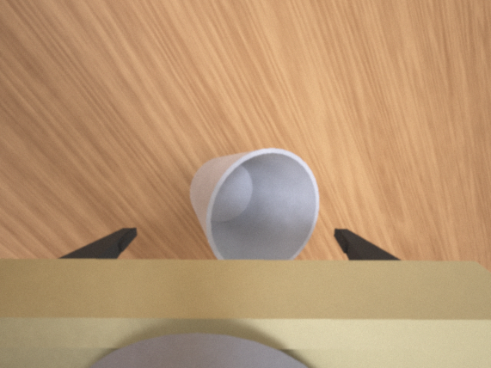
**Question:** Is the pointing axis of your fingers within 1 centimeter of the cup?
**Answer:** no

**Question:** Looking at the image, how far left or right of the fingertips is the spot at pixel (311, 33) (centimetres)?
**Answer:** 6.7 centimeters right

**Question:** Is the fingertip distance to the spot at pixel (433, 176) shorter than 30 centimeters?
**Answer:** no

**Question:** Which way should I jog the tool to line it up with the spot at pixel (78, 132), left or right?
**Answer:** left

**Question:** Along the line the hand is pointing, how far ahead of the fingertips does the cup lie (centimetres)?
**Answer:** roughly 10.8 centimeters

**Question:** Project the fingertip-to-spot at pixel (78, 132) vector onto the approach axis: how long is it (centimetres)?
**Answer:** roughly 6.1 centimeters

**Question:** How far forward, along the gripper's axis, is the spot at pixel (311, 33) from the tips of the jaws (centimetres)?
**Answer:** roughly 17.0 centimeters

